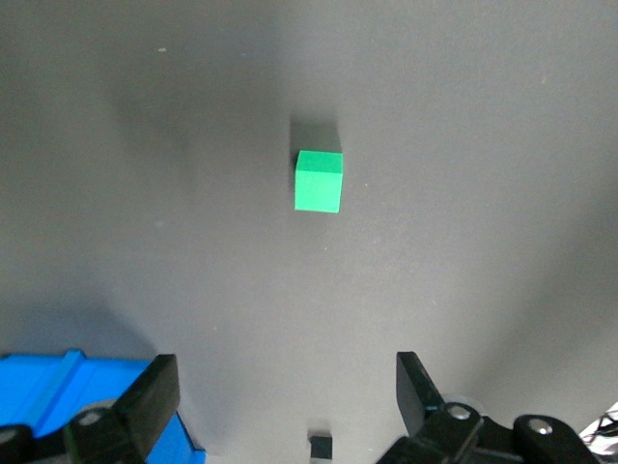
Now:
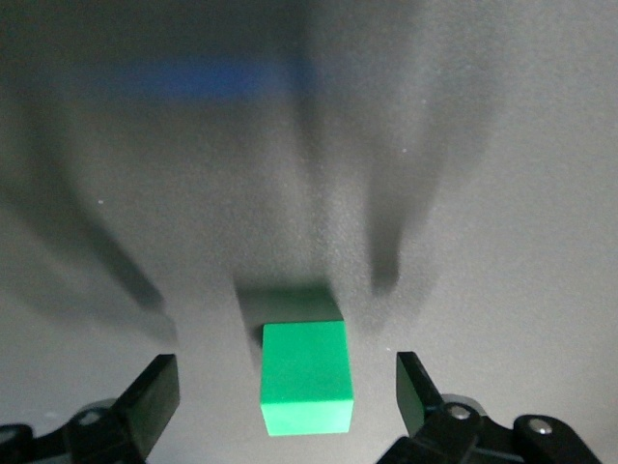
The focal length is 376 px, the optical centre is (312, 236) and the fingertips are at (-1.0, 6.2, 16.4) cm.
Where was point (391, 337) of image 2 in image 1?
[370, 170]
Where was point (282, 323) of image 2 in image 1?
[309, 150]
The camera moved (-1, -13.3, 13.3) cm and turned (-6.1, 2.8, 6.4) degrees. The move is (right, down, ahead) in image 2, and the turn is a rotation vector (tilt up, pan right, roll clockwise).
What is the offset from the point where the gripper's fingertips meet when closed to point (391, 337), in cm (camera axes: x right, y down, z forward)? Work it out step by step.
Same point in image 1: (370, 170)
Lens distortion: small
With the camera's turn undone = (370, 170) rotated by (6.1, -2.8, -6.4) degrees = (342, 123)
Parallax in y = 123 - 337 = -214 px
Pixels from centre = 123 - 236 = -113 px
Depth = (focal length · move down - pixels from centre · move ahead) / parallax = (376 · (-13.3) - (-113) · 13.3) / (-214) = (-5000.8 - (-1502.9)) / (-214) = -3497.9 / (-214) = 16.3 cm
Right of the camera = (x - centre x) · depth / focal length = (391 - 312) · 16.3 / 376 = 3.4 cm
Down from the camera = (y - centre y) · depth / focal length = (337 - 236) · 16.3 / 376 = 4.4 cm
From the fingertips = (right, down, depth) - fingertips = (3.4, 4.4, 16.3) - (-1.0, 6.2, 16.4) = (4.4, -1.8, -0.1) cm
Between the fingers? maybe
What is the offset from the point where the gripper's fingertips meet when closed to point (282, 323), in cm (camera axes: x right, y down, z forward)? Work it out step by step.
Same point in image 1: (309, 150)
Lens distortion: small
With the camera's turn undone = (309, 150) rotated by (6.1, -2.8, -6.4) degrees = (278, 108)
Parallax in y = 108 - 323 = -215 px
Pixels from centre = 108 - 236 = -128 px
Depth = (focal length · move down - pixels from centre · move ahead) / parallax = (376 · (-13.3) - (-128) · 13.3) / (-215) = (-5000.8 - (-1702.4)) / (-215) = -3298.4 / (-215) = 15.3 cm
Right of the camera = (x - centre x) · depth / focal length = (282 - 312) · 15.3 / 376 = -1.2 cm
Down from the camera = (y - centre y) · depth / focal length = (323 - 236) · 15.3 / 376 = 3.5 cm
From the fingertips = (right, down, depth) - fingertips = (-1.2, 3.5, 15.3) - (-1.0, 6.2, 16.4) = (-0.2, -2.7, -1.1) cm
Between the fingers? no
